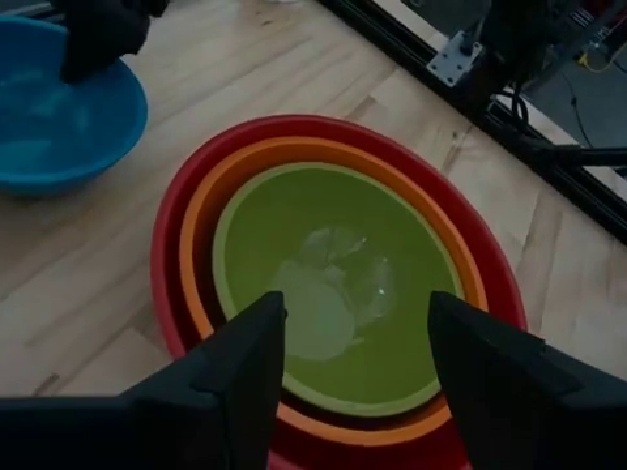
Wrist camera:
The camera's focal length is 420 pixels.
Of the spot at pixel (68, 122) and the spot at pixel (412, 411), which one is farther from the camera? The spot at pixel (68, 122)
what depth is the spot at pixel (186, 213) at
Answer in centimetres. 25.0 centimeters
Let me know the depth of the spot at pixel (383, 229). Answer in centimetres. 34.6 centimeters
